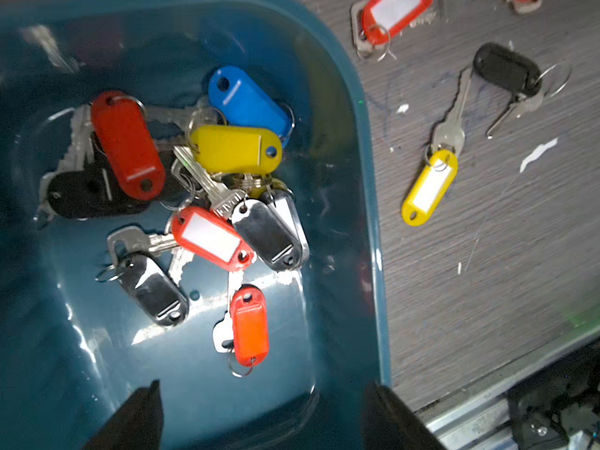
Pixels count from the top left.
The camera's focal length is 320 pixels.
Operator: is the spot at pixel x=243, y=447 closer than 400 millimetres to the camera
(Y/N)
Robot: Y
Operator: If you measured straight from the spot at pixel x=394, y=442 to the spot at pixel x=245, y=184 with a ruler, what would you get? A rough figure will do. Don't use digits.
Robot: one hundred twenty-two millimetres
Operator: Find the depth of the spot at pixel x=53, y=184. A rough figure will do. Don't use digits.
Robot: one hundred thirty-four millimetres
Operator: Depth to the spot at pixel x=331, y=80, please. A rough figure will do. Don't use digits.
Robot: one hundred twenty-one millimetres
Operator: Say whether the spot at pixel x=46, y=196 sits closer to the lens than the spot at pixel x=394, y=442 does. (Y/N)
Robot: N
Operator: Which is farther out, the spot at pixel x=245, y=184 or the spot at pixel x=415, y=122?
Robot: the spot at pixel x=415, y=122
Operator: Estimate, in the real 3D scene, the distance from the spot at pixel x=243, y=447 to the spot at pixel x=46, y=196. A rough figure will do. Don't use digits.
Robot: one hundred seventy-seven millimetres
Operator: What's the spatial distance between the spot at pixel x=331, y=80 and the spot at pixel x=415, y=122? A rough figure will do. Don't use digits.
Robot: one hundred four millimetres
